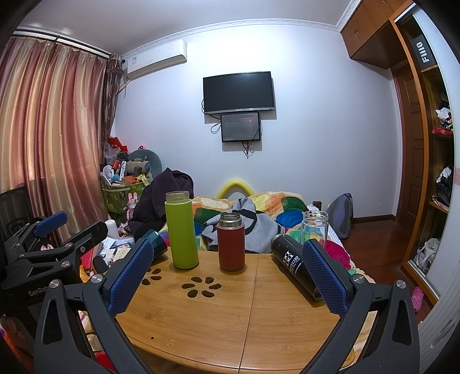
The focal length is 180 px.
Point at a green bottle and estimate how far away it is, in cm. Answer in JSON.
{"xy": [178, 205], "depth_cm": 37.1}
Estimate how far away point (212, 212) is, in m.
1.008
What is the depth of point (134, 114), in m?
1.989
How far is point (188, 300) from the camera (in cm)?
28.2
